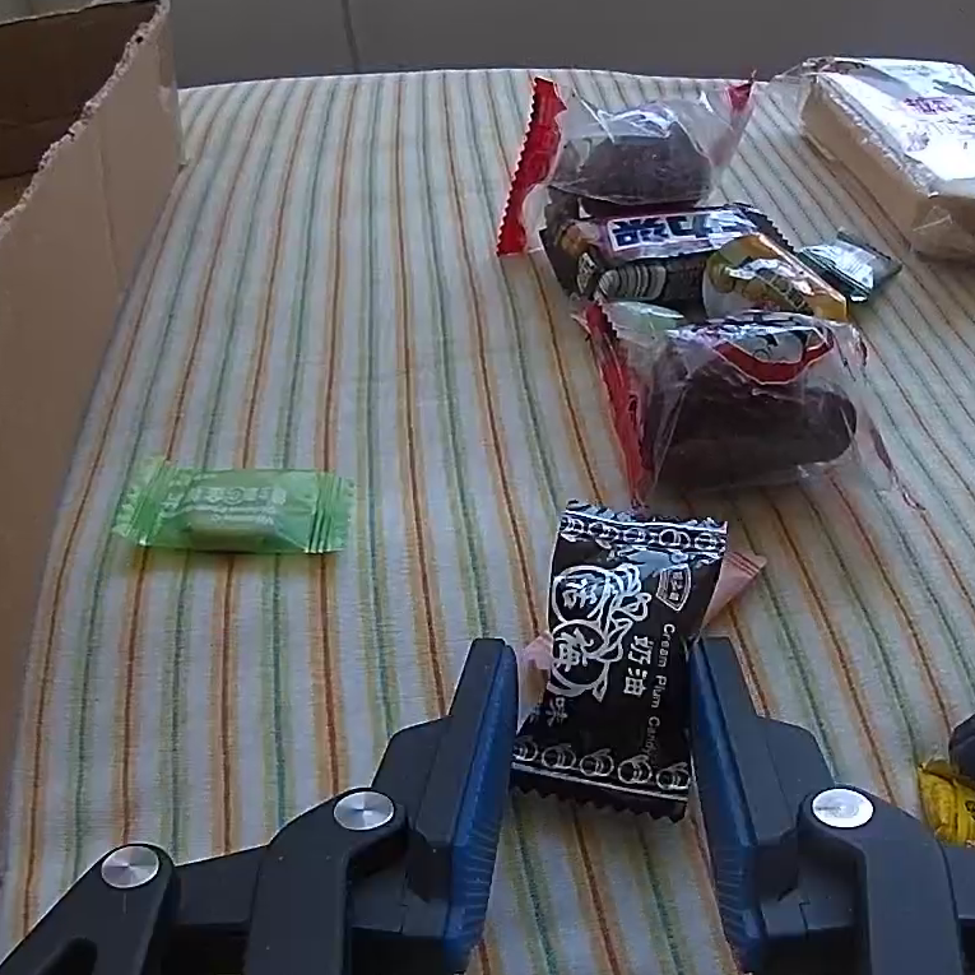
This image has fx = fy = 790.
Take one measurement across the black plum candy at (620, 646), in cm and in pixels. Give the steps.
Actual size ≈ 4.9 cm
Endpoints: (597, 804), (641, 514)
Size in the image = √((641 − 597)² + (804 − 514)²) = 293 px
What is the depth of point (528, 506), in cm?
16.2
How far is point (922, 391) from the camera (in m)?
0.21
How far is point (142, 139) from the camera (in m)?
0.18
